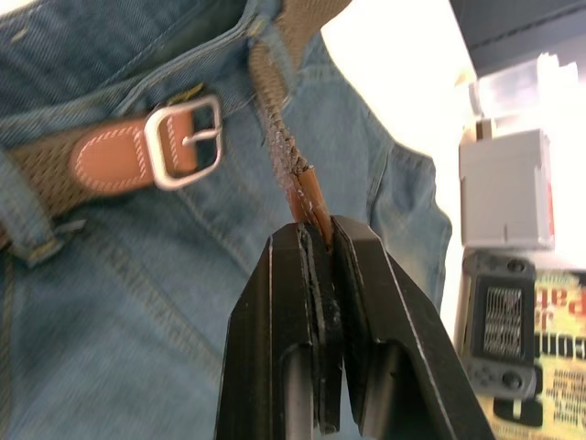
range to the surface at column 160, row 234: 18.9 centimetres.
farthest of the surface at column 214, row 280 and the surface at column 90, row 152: The surface at column 214, row 280.
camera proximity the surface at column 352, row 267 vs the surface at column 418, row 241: The surface at column 352, row 267.
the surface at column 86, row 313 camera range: 15.6 centimetres.
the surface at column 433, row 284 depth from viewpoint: 47.2 centimetres.
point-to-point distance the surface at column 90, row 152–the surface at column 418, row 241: 39.5 centimetres.
